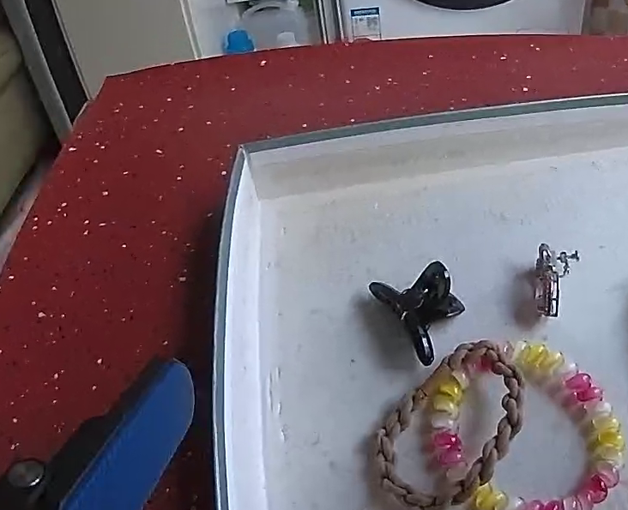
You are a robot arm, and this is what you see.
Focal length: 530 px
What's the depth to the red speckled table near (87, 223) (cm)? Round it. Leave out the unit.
29
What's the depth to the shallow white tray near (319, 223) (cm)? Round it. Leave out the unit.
26
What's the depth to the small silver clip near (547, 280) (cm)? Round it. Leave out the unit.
19
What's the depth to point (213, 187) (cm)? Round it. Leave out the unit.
30
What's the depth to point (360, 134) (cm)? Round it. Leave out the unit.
25
